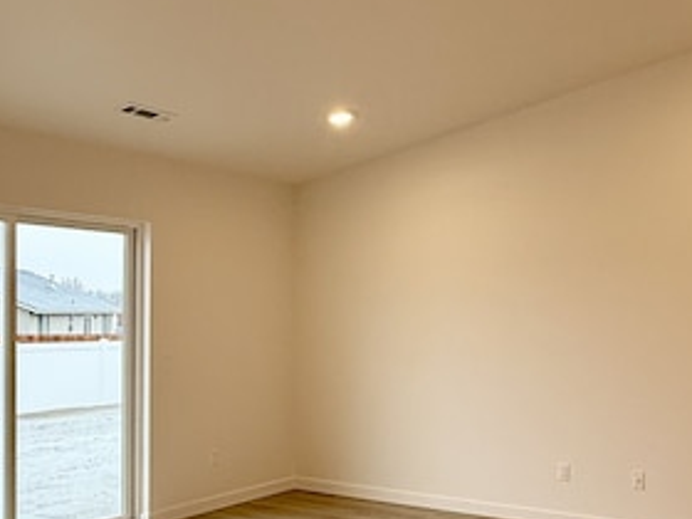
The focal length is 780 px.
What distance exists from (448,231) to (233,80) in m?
2.03

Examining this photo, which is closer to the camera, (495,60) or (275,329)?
(495,60)

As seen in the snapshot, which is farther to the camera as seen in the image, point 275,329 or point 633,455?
point 275,329

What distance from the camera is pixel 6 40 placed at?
399cm

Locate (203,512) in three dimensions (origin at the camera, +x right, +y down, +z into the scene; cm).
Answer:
(-105, 193, 597)

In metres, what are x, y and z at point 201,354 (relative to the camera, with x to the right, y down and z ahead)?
(-1.06, 0.73, 6.05)

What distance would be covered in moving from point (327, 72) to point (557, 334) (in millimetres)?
2312

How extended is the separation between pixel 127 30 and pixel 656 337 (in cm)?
353

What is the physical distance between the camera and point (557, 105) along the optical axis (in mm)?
5425

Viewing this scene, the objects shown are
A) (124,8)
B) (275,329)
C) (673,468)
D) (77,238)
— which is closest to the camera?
(124,8)

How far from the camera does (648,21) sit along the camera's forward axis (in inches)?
173

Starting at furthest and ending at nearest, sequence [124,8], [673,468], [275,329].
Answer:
[275,329] → [673,468] → [124,8]

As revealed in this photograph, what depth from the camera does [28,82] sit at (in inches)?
176

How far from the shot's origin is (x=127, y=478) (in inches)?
225

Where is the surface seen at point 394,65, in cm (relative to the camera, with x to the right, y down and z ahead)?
(31, -113, 471)

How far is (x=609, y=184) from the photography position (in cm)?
514

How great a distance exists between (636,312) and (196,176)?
3.36m

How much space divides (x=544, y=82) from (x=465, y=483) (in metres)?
2.93

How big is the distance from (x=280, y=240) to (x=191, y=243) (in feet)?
3.10

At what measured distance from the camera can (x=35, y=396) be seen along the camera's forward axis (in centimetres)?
524

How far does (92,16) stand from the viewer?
12.6 ft

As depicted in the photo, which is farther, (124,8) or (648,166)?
(648,166)

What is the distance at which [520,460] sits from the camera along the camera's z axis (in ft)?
17.7
